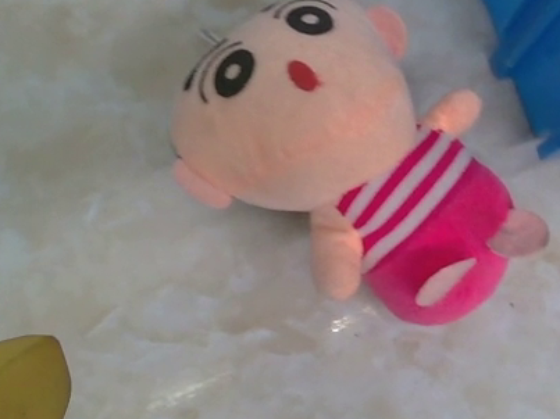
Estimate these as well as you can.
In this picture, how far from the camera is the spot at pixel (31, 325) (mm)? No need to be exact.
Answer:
about 312 millimeters
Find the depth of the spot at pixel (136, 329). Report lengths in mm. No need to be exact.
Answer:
about 308 millimeters
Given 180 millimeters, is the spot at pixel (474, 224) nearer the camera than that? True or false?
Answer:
false
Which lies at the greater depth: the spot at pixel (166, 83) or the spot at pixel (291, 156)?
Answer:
the spot at pixel (166, 83)
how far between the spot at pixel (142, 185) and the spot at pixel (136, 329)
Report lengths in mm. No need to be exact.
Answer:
about 80 millimeters
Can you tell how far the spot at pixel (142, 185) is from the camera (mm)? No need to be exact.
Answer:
about 322 millimeters
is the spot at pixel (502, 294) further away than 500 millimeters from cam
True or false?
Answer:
false
